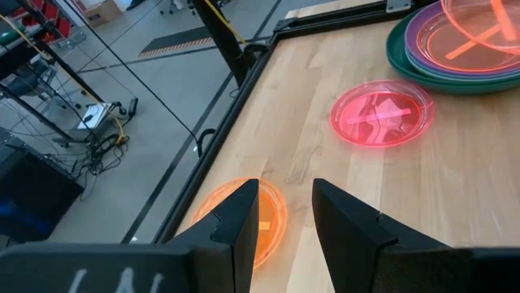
side offset from the gripper to the dark green plate seen at (452, 86) (centimeters) = right 27.4
the purple plate seen at (483, 62) L-R distance from jaws (centimeters) = right 31.3
tool tip to the orange plate seen at (271, 203) (centimeters) = 30.5
the dark green plate seen at (452, 86) offset from the jaw tips along pointing direction (centimeters) = 30.5
